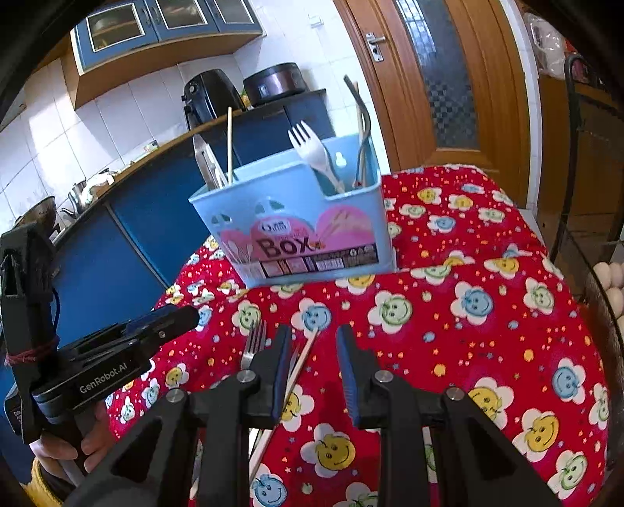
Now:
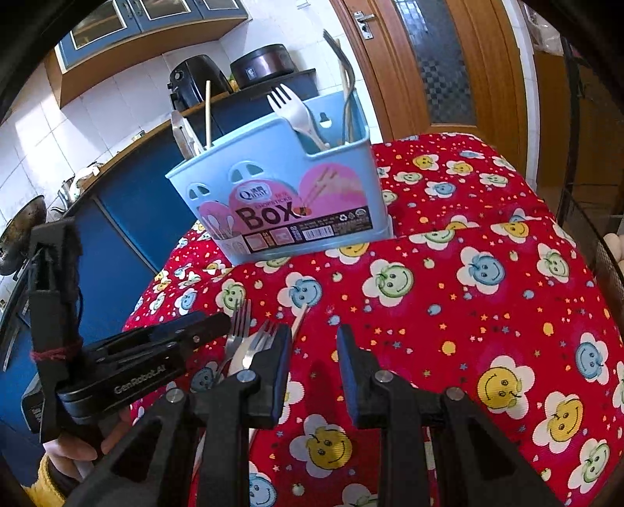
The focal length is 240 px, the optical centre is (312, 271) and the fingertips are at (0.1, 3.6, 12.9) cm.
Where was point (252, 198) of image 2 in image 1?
[272, 231]
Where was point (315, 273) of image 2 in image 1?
[326, 300]
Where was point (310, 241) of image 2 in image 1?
[322, 271]
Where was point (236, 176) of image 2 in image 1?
[258, 209]
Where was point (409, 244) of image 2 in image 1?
[410, 278]
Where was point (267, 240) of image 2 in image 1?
[283, 268]
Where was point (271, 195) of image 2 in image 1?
[290, 230]
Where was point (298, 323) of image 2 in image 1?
[309, 345]
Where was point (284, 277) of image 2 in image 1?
[297, 302]
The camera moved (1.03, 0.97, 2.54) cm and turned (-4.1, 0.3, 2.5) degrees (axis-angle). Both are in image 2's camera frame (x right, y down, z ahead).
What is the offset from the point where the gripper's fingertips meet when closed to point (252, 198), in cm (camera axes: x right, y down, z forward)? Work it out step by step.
Same point in image 1: (272, 231)
Lens distortion: too large to triangulate
Depth ~ 18.7 cm
Right of the camera ~ -5.0 cm
Down from the camera ~ -6.0 cm
From the fingertips = (right, down, depth) - fingertips = (-5.0, -6.0, 18.7) - (0.1, 3.6, 12.9) = (-5.1, -9.6, 5.8) cm
Would the fingertips close on that exact spot? no
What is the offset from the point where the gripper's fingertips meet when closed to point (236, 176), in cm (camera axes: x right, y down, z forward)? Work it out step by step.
Same point in image 1: (258, 209)
Lens distortion: too large to triangulate
Depth ~ 17.5 cm
Right of the camera ~ -6.2 cm
Down from the camera ~ -7.7 cm
From the fingertips = (right, down, depth) - fingertips = (-6.2, -7.7, 17.5) - (0.1, 3.6, 12.9) = (-6.3, -11.3, 4.6) cm
Would the fingertips close on that exact spot? no
